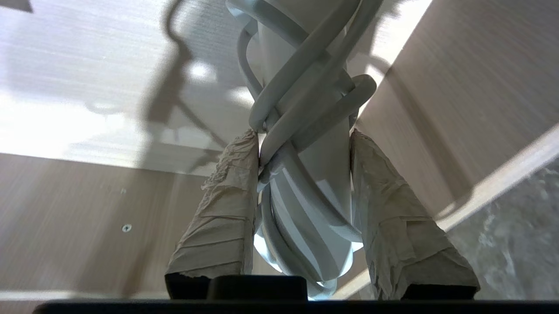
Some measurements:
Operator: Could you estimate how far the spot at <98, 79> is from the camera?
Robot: approx. 20.5cm
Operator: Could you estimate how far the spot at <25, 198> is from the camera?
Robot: approx. 22.9cm
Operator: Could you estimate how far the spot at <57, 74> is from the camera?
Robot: approx. 19.9cm
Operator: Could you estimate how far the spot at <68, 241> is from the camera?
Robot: approx. 22.2cm
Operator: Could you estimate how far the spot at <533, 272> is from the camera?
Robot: approx. 20.7cm
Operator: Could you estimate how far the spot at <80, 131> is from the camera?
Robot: approx. 23.9cm
